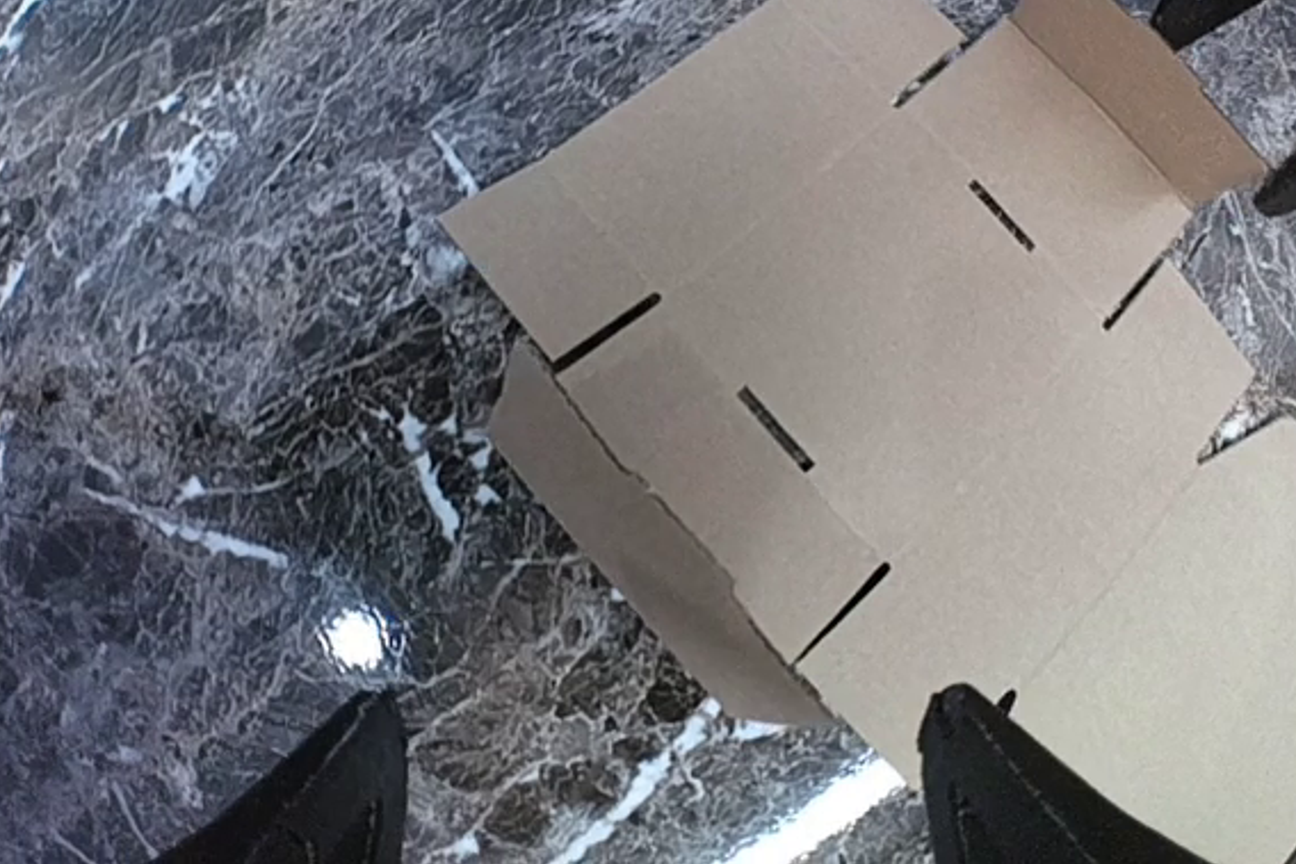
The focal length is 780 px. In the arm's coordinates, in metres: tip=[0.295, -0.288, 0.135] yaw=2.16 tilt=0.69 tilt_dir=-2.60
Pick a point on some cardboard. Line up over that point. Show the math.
Cardboard: at (872, 393)
Going straight down, the gripper lands at: (655, 631)
Offset right in the picture: about 0.066 m
Offset up in the picture: about 0.068 m
Picture right, in the arm's axes = (cos(yaw), sin(yaw)) = (cos(2.16), sin(2.16)) = (-0.556, 0.831)
Picture up, in the arm's axes = (-sin(yaw), cos(yaw)) = (-0.831, -0.556)
Move = offset right * picture right + offset up * picture up = 0.066 * (-0.556, 0.831) + 0.068 * (-0.831, -0.556) = (-0.093, 0.017) m
Target = tip + move = (0.295, -0.288) + (-0.093, 0.017) = (0.202, -0.271) m
Distance to move = sqrt((-0.093)^2 + 0.017^2) = 0.095 m
Already lined up (within 0.02 m)? 0.095 >= 0.02, so no
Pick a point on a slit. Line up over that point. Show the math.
Slit: at (644, 306)
Going straight down, the gripper lands at: (655, 631)
Offset right in the picture: about -0.002 m
Offset up in the picture: about 0.095 m
Picture right, in the arm's axes = (cos(yaw), sin(yaw)) = (cos(2.16), sin(2.16)) = (-0.556, 0.831)
Picture up, in the arm's axes = (-sin(yaw), cos(yaw)) = (-0.831, -0.556)
Move = offset right * picture right + offset up * picture up = -0.002 * (-0.556, 0.831) + 0.095 * (-0.831, -0.556) = (-0.078, -0.054) m
Target = tip + move = (0.295, -0.288) + (-0.078, -0.054) = (0.217, -0.342) m
Distance to move = sqrt((-0.078)^2 + (-0.054)^2) = 0.095 m
Already lined up (within 0.02 m)? 0.095 >= 0.02, so no
